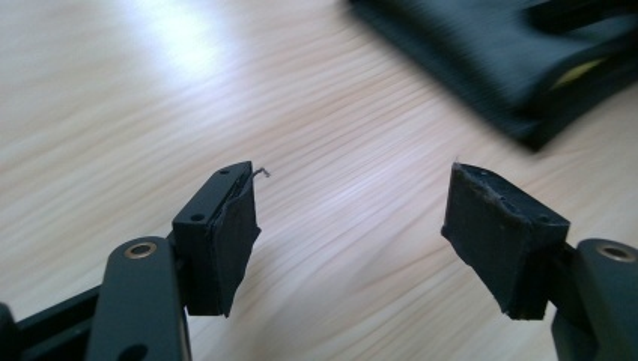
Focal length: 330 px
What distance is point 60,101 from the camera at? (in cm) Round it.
about 15 cm
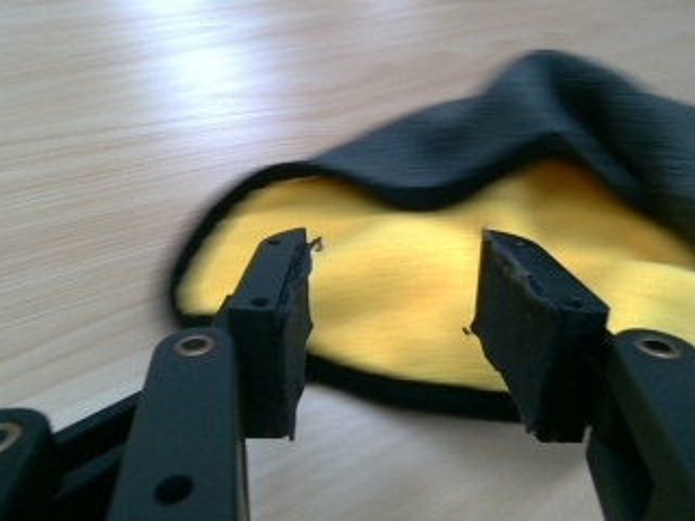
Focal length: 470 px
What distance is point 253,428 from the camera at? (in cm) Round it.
about 8 cm
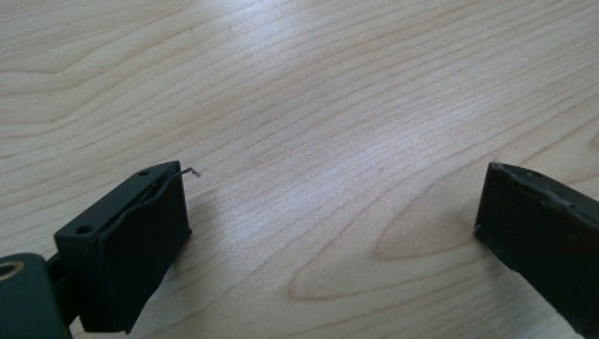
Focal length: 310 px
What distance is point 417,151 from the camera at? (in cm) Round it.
about 11 cm
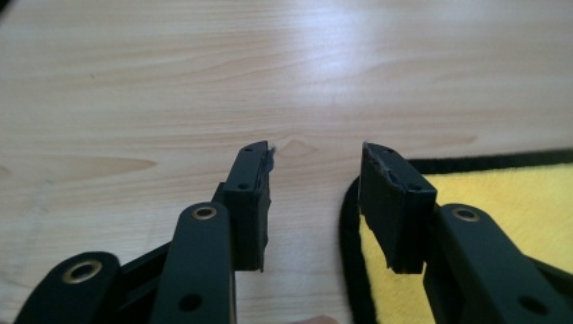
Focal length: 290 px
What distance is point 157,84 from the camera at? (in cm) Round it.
about 18 cm
